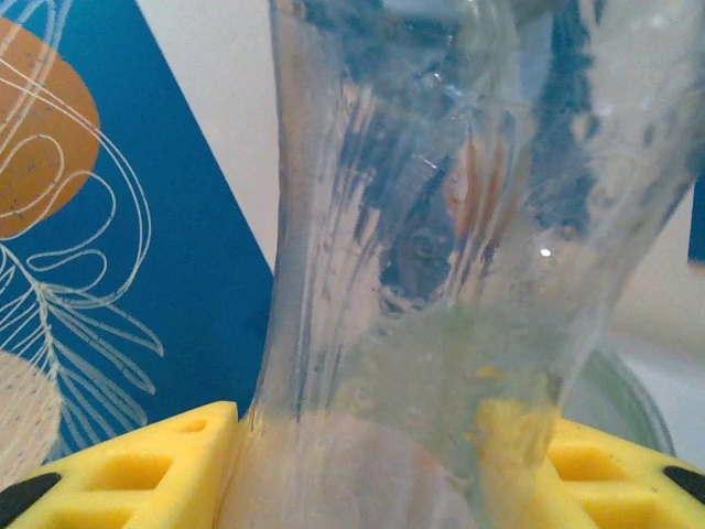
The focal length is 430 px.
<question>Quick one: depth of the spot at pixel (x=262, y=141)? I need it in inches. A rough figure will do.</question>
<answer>17 in</answer>
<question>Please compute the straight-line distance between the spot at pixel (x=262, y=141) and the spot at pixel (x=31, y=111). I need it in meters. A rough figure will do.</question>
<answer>0.19 m</answer>
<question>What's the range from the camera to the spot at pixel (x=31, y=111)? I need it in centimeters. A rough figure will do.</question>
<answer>31 cm</answer>
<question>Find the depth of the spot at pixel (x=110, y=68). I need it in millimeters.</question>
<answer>338 mm</answer>
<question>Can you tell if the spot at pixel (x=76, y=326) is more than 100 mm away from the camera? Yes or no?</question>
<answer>yes</answer>
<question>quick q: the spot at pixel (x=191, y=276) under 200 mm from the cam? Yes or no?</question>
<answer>no</answer>
